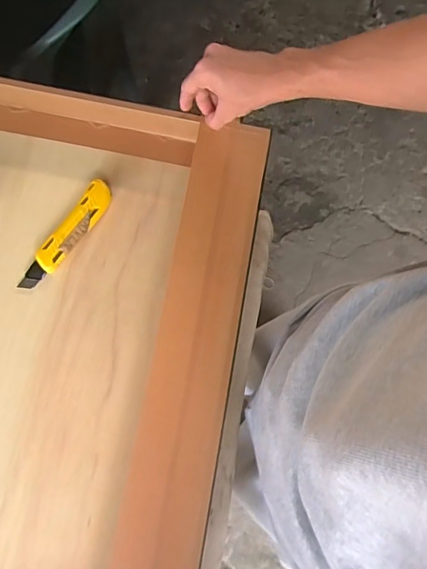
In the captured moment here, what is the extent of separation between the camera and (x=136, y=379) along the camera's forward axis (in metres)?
0.54

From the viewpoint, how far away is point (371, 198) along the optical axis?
146.1cm

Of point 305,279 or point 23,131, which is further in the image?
point 305,279

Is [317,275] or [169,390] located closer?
[169,390]

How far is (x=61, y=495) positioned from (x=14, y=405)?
114 mm

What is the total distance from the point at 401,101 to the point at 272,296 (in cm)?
96.7

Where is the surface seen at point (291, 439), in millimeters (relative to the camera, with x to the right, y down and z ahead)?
(62, 124, 360)

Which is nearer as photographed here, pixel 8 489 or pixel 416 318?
pixel 416 318

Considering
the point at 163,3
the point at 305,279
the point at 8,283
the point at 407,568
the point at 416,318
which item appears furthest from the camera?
the point at 163,3

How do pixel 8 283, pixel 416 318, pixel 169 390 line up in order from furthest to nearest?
pixel 8 283 → pixel 169 390 → pixel 416 318

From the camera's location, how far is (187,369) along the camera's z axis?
1.611 ft

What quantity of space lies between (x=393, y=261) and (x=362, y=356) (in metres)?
1.17

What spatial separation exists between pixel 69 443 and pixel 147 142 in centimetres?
38.8

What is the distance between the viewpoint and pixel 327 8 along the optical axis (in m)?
1.62

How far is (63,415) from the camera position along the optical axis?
51.6 centimetres

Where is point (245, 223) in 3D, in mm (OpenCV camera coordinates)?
(39, -75, 549)

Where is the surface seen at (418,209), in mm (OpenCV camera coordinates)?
(664, -244, 1459)

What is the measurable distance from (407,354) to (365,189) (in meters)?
1.30

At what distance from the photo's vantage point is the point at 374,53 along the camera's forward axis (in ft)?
1.27

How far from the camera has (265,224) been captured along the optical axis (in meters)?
0.60

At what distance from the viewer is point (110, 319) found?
54.7 centimetres

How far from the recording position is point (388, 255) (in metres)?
1.41

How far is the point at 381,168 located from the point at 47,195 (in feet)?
4.02
